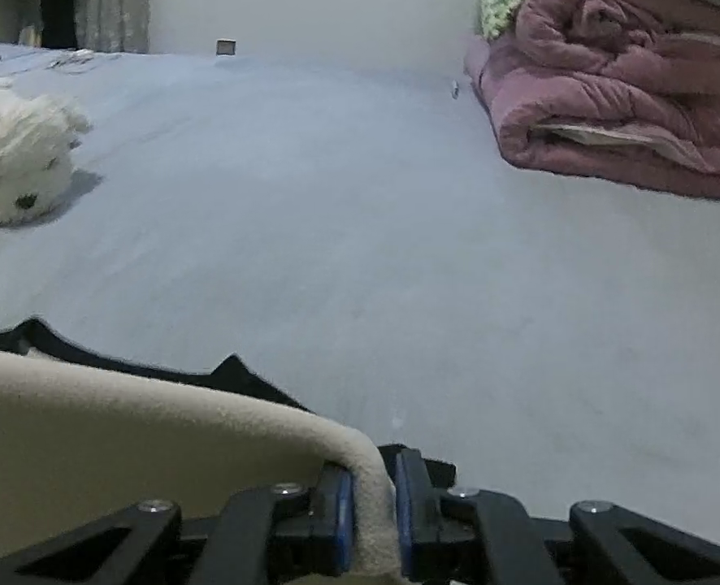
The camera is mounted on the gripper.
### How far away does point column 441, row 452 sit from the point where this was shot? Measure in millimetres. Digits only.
317

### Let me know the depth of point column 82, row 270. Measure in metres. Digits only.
0.459

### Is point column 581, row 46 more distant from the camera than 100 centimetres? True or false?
False

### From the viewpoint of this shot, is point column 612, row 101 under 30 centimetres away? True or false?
False

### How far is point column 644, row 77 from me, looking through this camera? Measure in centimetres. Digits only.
72.3

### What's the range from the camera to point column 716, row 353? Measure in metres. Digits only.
0.412

